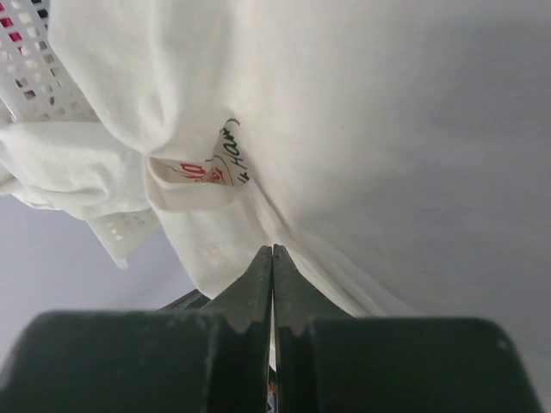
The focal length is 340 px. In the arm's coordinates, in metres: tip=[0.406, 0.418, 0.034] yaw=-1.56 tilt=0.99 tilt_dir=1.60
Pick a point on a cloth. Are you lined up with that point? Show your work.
Cloth: pixel (70, 167)
Where the gripper would land if it went straight down: (295, 238)
Gap right in the image: about -0.206 m
Gap up in the image: about -0.073 m (as if seen from straight overhead; perspective puts the point's pixel above the landing spot)
Image right, in the arm's axes = (cos(yaw), sin(yaw)) = (cos(-1.56), sin(-1.56)) = (0.011, -1.000)
Image up, in the arm's axes = (-sin(yaw), cos(yaw)) = (1.000, 0.011)
Move = gap right * image right + gap up * image up = -0.206 * (0.011, -1.000) + (-0.073) * (1.000, 0.011) = (-0.075, 0.205) m
New position = tip + move = (0.406, 0.418) + (-0.075, 0.205) = (0.331, 0.623) m
Length of the move = sqrt((-0.075)^2 + 0.205^2) = 0.218 m
Lined up (within 0.02 m)? 0.218 >= 0.02, so no
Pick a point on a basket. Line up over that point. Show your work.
Basket: pixel (39, 92)
Where the gripper would land if it went straight down: (295, 238)
Gap right in the image: about -0.265 m
Gap up in the image: about -0.033 m (as if seen from straight overhead; perspective puts the point's pixel above the landing spot)
Image right, in the arm's axes = (cos(yaw), sin(yaw)) = (cos(-1.56), sin(-1.56)) = (0.011, -1.000)
Image up, in the arm's axes = (-sin(yaw), cos(yaw)) = (1.000, 0.011)
Move = gap right * image right + gap up * image up = -0.265 * (0.011, -1.000) + (-0.033) * (1.000, 0.011) = (-0.036, 0.265) m
New position = tip + move = (0.406, 0.418) + (-0.036, 0.265) = (0.370, 0.683) m
Length of the move = sqrt((-0.036)^2 + 0.265^2) = 0.267 m
Lined up before the move (within 0.02 m)? 0.267 >= 0.02, so no
